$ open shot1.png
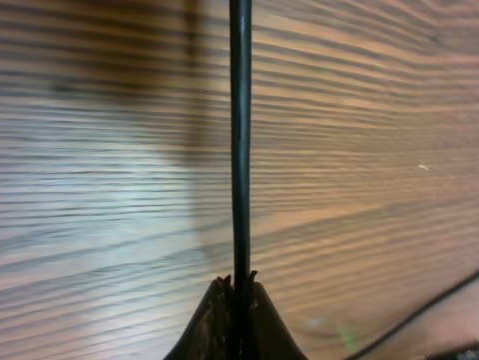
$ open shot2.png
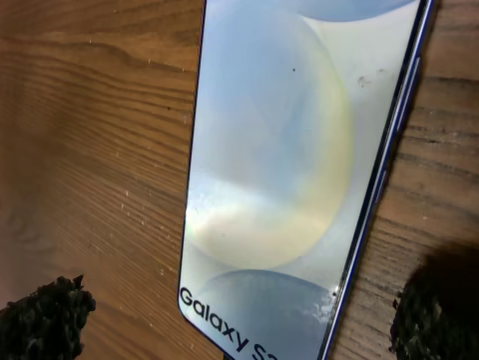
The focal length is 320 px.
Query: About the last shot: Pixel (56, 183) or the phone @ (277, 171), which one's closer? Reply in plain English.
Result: The phone @ (277, 171) sits closer.
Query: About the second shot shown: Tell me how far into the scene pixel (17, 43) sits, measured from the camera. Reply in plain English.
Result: About 245 mm from the camera.
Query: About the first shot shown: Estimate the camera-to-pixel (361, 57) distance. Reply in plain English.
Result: About 116 mm from the camera.
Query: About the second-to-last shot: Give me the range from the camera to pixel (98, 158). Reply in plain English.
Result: Around 107 mm.
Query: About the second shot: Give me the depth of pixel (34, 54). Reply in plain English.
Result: That's 230 mm.
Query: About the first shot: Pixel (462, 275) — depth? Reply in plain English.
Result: Roughly 243 mm.
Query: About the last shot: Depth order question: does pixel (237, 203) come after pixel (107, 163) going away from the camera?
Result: no
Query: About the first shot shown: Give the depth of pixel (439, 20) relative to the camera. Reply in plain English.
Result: Maybe 117 mm.
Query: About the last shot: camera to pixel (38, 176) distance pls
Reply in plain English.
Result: Maybe 265 mm.
